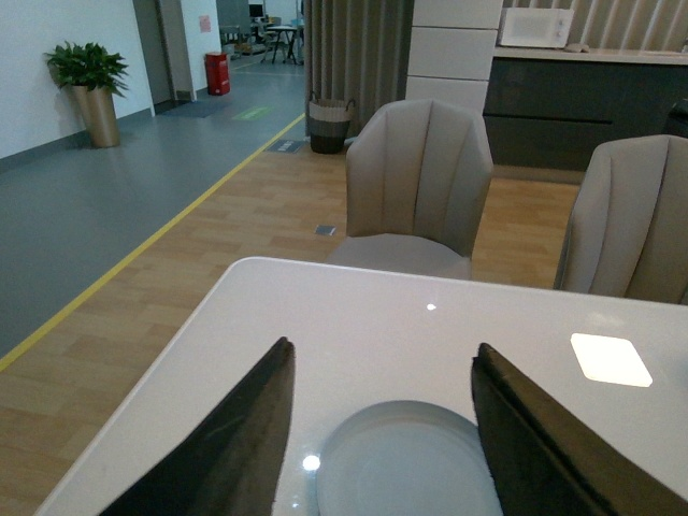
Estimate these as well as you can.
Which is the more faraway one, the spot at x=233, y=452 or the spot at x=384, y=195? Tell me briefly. the spot at x=384, y=195
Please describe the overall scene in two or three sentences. A glossy white table with a pale round plate on it stands in the foreground, with two dark gripper fingers reaching in from the bottom of the view. Upholstered chairs stand on the far side of the table on a wood-look floor, with cabinets and a countertop behind them. To the left, a yellow line separates this area from a grey-floored passage containing a potted plant and a red bin-like container.
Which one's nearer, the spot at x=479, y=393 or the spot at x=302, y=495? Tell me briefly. the spot at x=479, y=393
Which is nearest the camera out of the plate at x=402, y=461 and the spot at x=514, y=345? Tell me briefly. Should be the plate at x=402, y=461.
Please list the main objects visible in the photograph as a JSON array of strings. ["table", "plate", "chairs", "potted plant", "red container", "woven basket", "curtain", "cabinets", "white microwave-like appliance"]
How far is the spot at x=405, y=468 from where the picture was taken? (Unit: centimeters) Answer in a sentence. It's roughly 45.4cm from the lens.
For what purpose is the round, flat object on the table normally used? Serving or holding food
